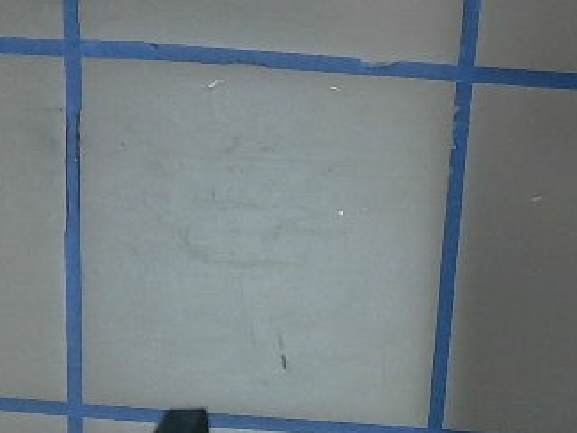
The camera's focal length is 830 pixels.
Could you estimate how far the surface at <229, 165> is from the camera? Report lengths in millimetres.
527 millimetres
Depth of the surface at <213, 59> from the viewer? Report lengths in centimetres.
51 centimetres
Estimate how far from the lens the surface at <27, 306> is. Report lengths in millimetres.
566 millimetres
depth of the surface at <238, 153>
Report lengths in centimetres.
52 centimetres
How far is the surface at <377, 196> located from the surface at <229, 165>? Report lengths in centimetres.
9 centimetres
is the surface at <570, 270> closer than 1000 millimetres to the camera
Yes
